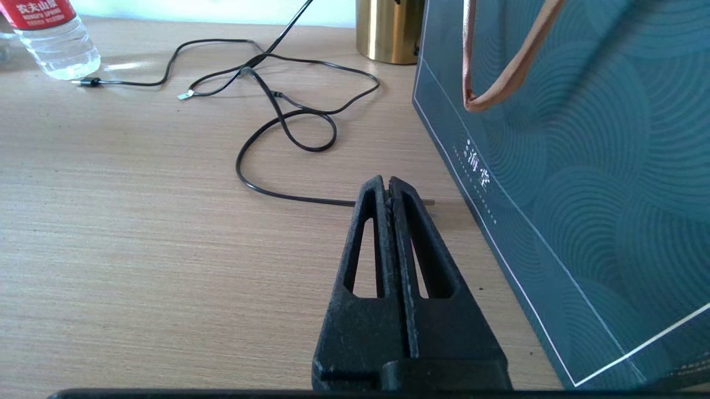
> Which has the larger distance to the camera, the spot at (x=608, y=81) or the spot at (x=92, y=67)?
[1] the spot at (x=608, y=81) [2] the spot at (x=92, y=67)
[2]
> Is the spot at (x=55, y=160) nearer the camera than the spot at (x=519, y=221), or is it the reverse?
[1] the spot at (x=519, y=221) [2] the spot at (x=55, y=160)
[1]
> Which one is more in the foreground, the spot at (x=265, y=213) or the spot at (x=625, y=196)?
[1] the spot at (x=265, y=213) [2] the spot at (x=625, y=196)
[2]
